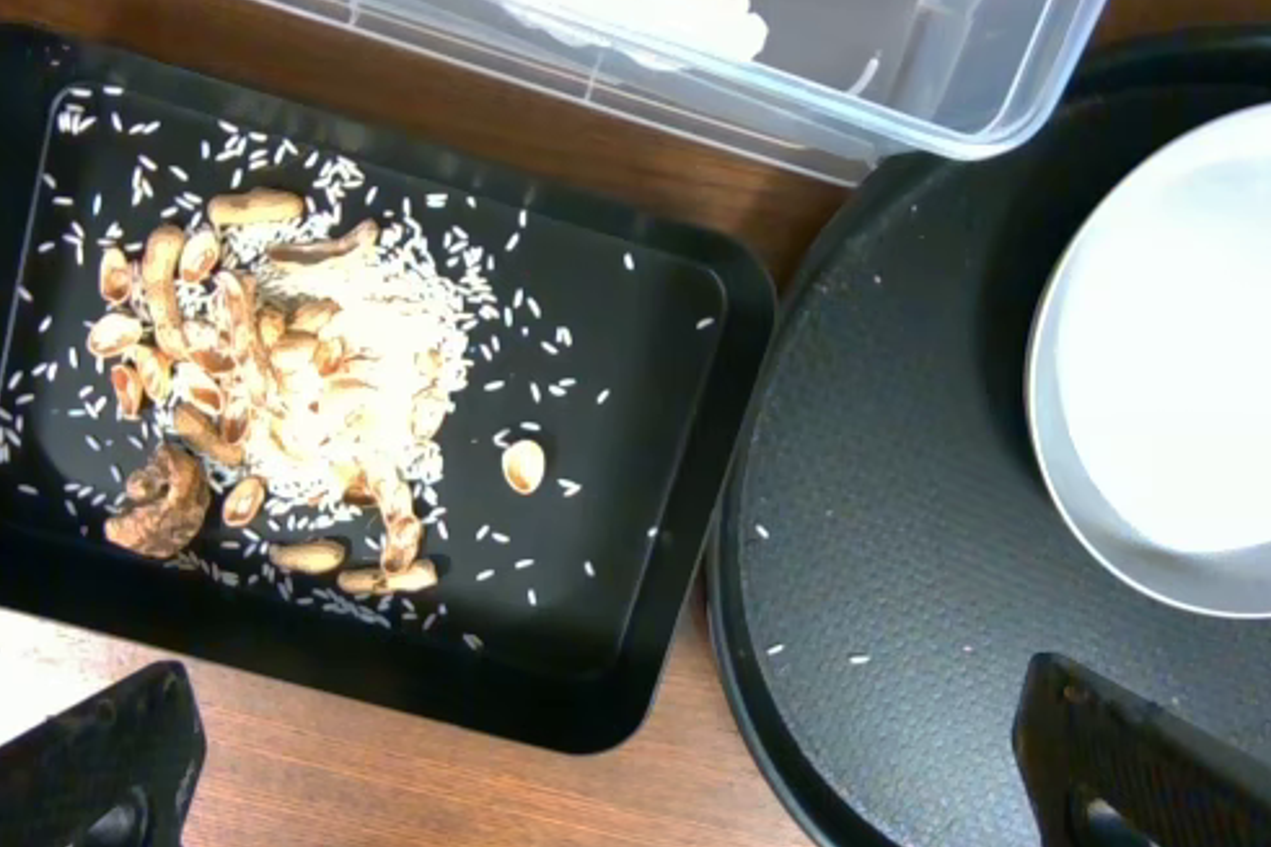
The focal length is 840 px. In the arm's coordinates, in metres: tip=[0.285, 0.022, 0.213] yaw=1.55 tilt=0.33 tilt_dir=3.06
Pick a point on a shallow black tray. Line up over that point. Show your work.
Shallow black tray: pixel (524, 666)
Where the gripper would land: (599, 419)
Offset right in the picture ≈ -0.029 m
Offset up in the picture ≈ -0.100 m
Picture right, in the arm's axes = (cos(yaw), sin(yaw)) = (cos(1.55), sin(1.55)) = (0.021, 1.000)
Picture up, in the arm's axes = (-sin(yaw), cos(yaw)) = (-1.000, 0.021)
Move = offset right · picture right + offset up · picture up = -0.029 · (0.021, 1.000) + (-0.100) · (-1.000, 0.021) = (0.099, -0.031) m
Goal = tip + move = (0.285, 0.022) + (0.099, -0.031) = (0.384, -0.009) m
Distance to move = √(0.099² + (-0.031)²) = 0.104 m
Lined up before the move (within 0.02 m)? 0.104 ≥ 0.02, so no
